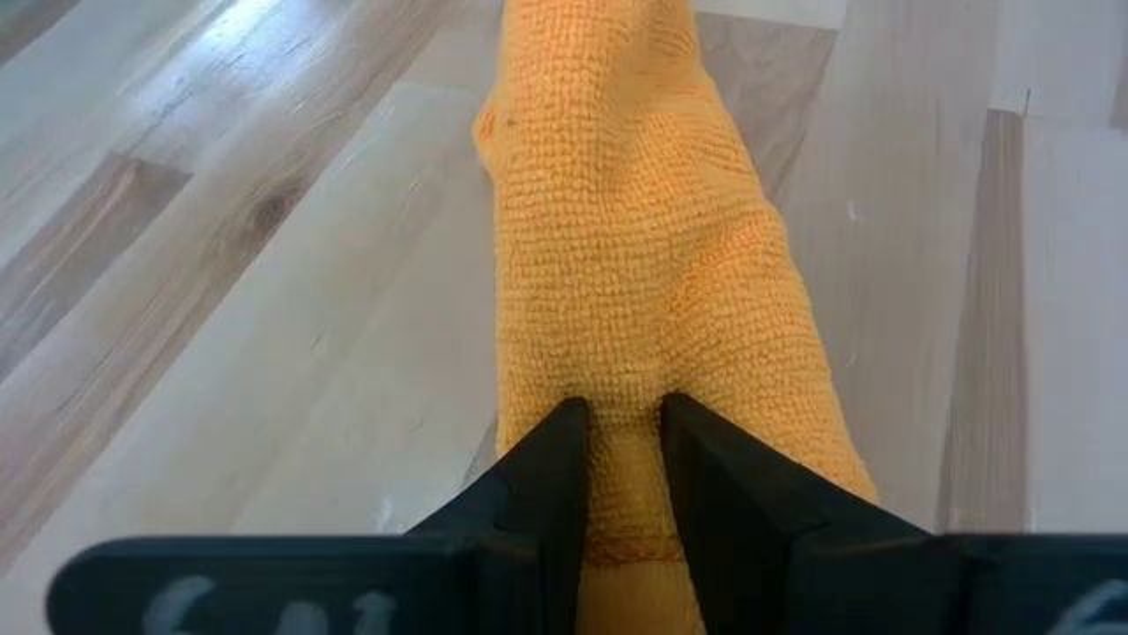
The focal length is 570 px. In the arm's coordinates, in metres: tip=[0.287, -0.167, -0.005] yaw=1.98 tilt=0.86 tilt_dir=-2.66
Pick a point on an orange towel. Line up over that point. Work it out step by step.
Orange towel: pixel (635, 265)
Where the gripper would land: (621, 422)
Offset right in the image ≈ 0.004 m
Offset up in the image ≈ 0.025 m
Image right, in the arm's axes = (cos(yaw), sin(yaw)) = (cos(1.98), sin(1.98)) = (-0.398, 0.917)
Image up, in the arm's axes = (-sin(yaw), cos(yaw)) = (-0.917, -0.398)
Move = offset right × image right + offset up × image up = 0.004 × (-0.398, 0.917) + 0.025 × (-0.917, -0.398) = (-0.025, -0.006) m
Target = tip + move = (0.287, -0.167) + (-0.025, -0.006) = (0.262, -0.173) m
Distance to move = √((-0.025)² + (-0.006)²) = 0.026 m
Lined up to begin with (within 0.02 m)? 0.026 ≥ 0.02, so no
